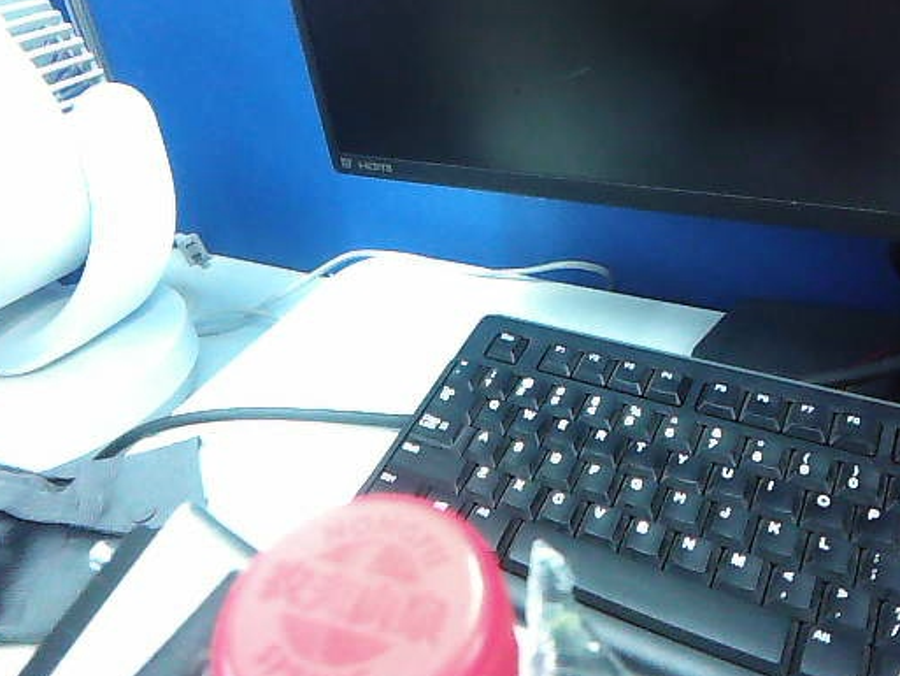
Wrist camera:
Query: What side-to-side motion aligns the claw with the white fan at (16, 197), in millimetres? Roughly is fine. Format: JSON Positive means right.
Result: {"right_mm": -242}
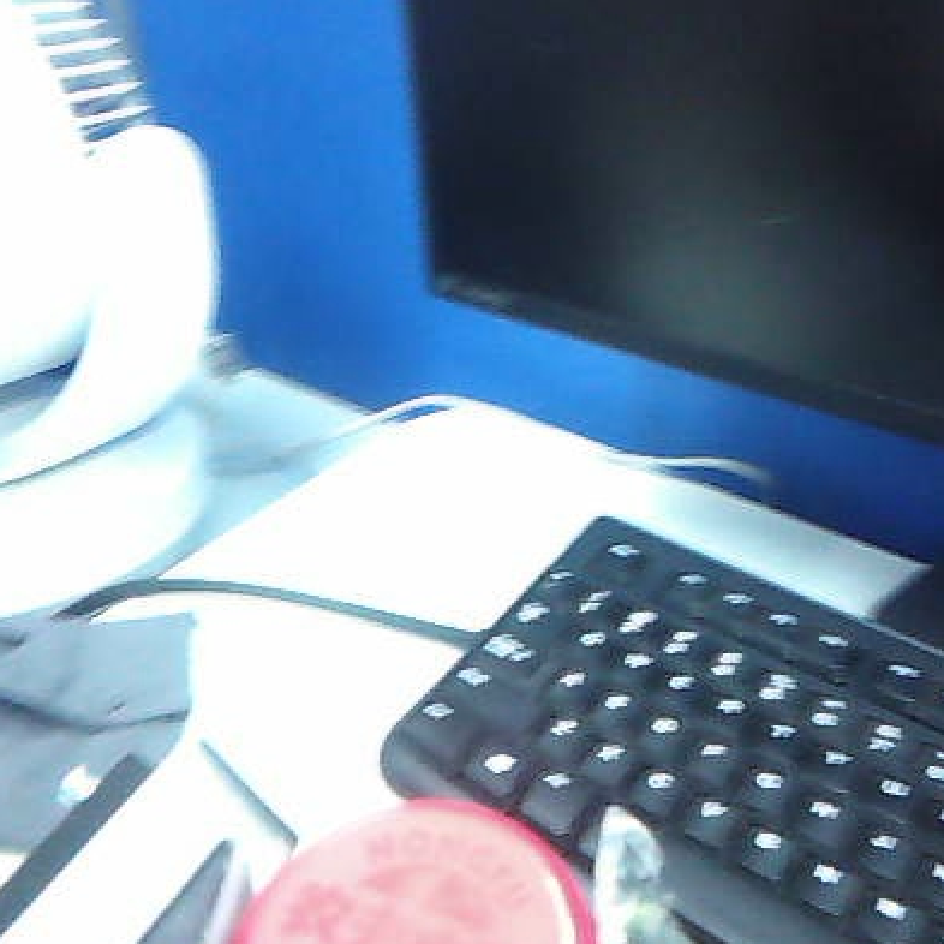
Query: What side-to-side motion aligns the claw with the keyboard at (873, 762), in millimetres? Roughly is fine. Format: JSON Use signs: + is right.
Result: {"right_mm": 118}
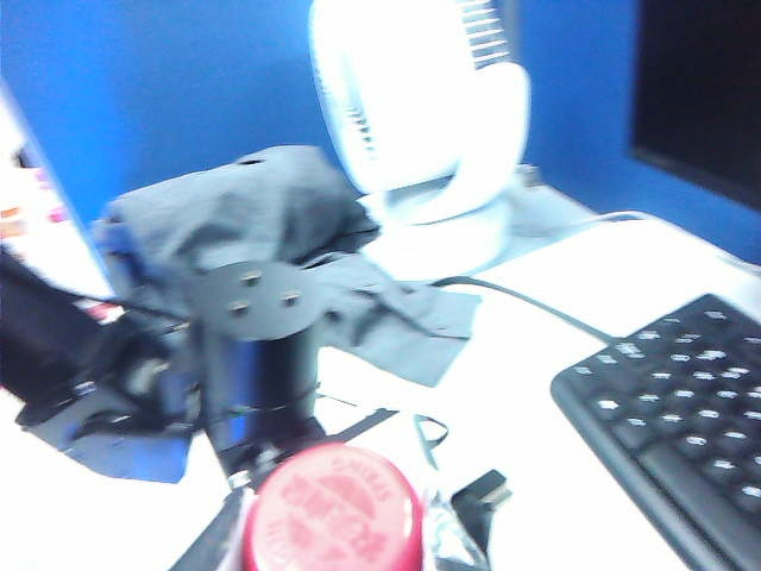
Query: What side-to-side motion aligns the claw with the white fan at (415, 119), in millimetres? Roughly is fine. Format: JSON Use signs: + is right.
Result: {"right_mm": 26}
